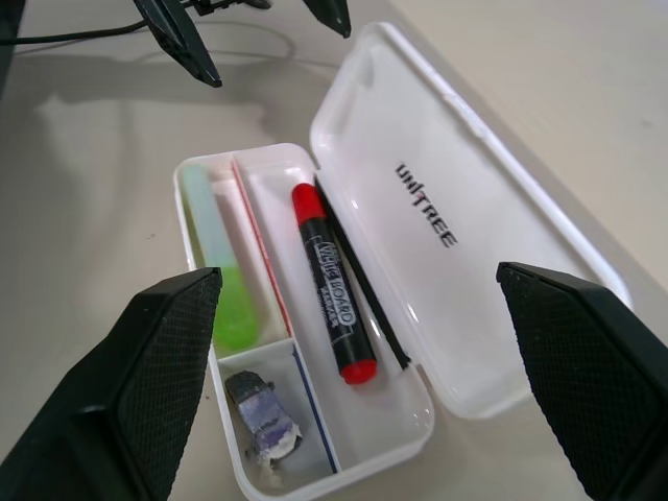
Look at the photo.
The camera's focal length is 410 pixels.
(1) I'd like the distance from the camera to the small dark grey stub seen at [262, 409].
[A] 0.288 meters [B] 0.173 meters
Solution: [B] 0.173 meters
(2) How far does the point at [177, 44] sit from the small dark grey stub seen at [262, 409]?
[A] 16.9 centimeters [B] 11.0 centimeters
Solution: [A] 16.9 centimeters
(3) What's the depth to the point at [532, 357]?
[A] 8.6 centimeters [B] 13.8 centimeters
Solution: [A] 8.6 centimeters
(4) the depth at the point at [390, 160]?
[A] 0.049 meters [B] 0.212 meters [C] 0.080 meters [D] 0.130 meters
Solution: [B] 0.212 meters
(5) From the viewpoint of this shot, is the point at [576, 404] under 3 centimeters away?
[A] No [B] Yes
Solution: [A] No
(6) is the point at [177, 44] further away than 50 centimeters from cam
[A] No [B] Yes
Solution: [A] No
